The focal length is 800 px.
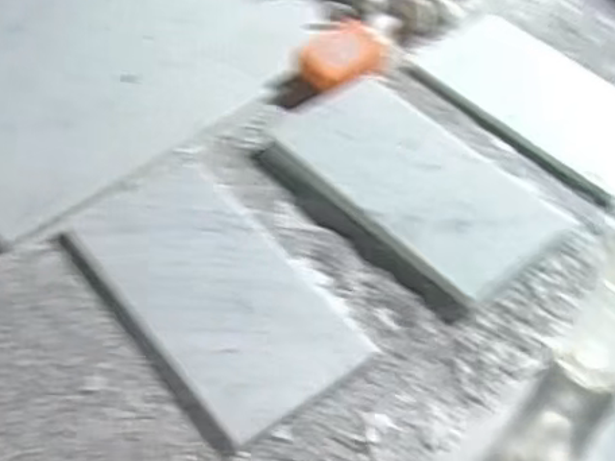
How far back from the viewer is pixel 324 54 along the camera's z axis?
0.951 m

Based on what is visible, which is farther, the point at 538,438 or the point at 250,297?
the point at 250,297

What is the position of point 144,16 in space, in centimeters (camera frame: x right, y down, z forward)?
(-19.8, -25.8, 103.7)

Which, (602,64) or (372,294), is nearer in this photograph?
(372,294)

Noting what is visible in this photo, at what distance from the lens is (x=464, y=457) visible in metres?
0.628

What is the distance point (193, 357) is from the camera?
0.702m

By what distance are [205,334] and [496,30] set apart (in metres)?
0.570

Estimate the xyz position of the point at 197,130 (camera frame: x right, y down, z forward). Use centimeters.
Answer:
(-12.0, -10.8, 91.2)

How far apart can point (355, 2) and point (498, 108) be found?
22.8cm

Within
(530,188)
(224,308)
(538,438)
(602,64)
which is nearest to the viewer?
(538,438)

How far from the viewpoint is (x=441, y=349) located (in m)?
0.709

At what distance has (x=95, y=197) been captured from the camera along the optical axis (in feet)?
2.741

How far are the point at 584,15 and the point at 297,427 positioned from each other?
72.8 cm

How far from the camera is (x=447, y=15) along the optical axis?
104.3 centimetres

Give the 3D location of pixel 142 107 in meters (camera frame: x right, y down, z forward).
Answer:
(-0.182, -0.134, 0.925)

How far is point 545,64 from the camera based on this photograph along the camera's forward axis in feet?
3.283

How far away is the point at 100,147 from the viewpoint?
877 millimetres

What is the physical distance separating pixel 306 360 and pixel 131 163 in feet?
1.012

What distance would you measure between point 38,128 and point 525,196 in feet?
1.693

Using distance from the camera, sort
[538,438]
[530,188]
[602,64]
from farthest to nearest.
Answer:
[602,64]
[530,188]
[538,438]

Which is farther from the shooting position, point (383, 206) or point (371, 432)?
point (383, 206)

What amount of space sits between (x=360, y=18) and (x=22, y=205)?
0.469 metres

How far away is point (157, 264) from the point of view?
77.3cm
